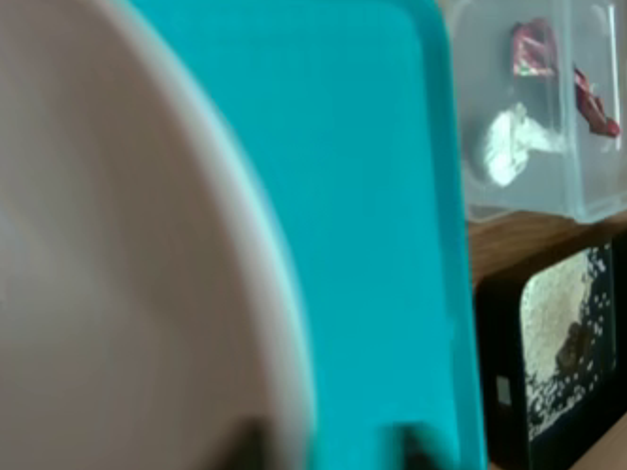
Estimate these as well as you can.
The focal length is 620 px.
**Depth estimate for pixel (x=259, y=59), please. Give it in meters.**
0.340m

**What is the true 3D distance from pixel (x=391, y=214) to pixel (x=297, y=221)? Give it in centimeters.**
8.3cm

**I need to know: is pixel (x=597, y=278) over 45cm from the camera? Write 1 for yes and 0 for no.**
1

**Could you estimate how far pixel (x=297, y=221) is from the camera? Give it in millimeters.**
364mm

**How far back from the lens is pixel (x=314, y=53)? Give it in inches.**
14.4in

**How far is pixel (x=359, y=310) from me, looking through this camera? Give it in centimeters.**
40.1cm

